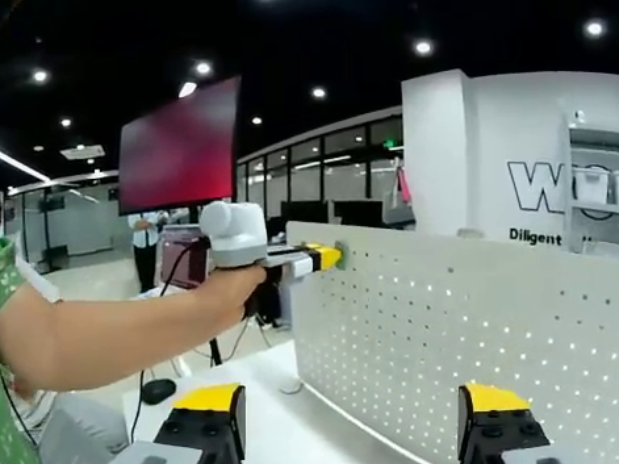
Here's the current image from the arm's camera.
Query: Need depth of the spot at 247,381 from the camera. Roughly is fine.
Result: From where the picture was taken, the spot at 247,381 is about 23 inches away.
Query: What's the distance to the spot at 406,235 from the camera position? Roughly is fine.
Result: The depth of the spot at 406,235 is 13 inches.
Query: Find the depth of the spot at 329,455. Roughly is fine.
Result: The spot at 329,455 appears at a camera distance of 14 inches.
Query: quick check: the spot at 396,347 or the spot at 429,208 closer to cam?
Result: In this photo, of the spot at 396,347 and the spot at 429,208, the one closer to the camera is the spot at 396,347.
Query: Does the camera see the spot at 484,293 from a shorter distance than the spot at 472,176? Return a boolean.
Result: true
